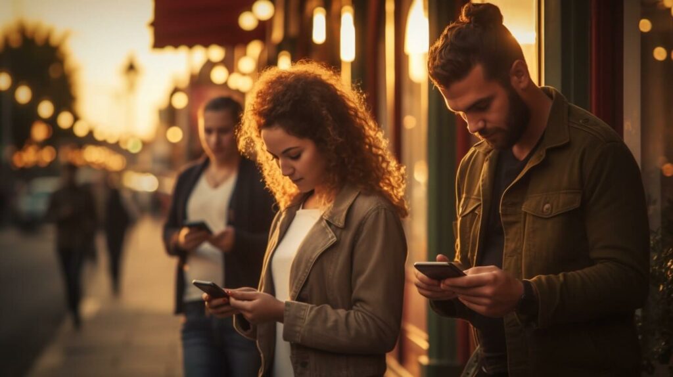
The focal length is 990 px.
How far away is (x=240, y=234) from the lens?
5.07m

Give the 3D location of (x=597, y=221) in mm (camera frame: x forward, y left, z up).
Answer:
(2590, -682, -85)

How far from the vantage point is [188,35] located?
36.4ft

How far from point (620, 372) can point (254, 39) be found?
11463 mm

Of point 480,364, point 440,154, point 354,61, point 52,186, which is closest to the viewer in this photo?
point 480,364

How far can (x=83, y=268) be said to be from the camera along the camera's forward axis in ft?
41.8

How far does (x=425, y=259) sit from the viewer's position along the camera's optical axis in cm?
731

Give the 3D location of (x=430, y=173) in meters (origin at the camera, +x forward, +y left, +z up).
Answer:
(6.22, -0.59, 0.10)

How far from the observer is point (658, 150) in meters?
3.76

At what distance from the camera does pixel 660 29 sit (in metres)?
3.73

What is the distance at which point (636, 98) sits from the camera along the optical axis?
3.85 m

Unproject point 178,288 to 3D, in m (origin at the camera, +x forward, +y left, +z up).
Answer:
(5.31, 0.85, -0.53)

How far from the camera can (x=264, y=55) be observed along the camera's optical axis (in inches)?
756

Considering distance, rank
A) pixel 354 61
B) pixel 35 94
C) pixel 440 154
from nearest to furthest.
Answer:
pixel 440 154, pixel 354 61, pixel 35 94

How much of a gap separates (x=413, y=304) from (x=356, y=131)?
545 cm

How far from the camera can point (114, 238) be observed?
15438 mm

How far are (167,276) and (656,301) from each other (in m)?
17.3

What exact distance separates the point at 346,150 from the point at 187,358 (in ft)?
6.54

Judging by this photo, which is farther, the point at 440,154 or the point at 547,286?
the point at 440,154

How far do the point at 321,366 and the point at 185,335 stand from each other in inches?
75.9

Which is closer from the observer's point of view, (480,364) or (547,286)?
(547,286)

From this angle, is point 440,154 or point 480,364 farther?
point 440,154

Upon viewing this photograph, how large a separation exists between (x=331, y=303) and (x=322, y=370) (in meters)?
0.22
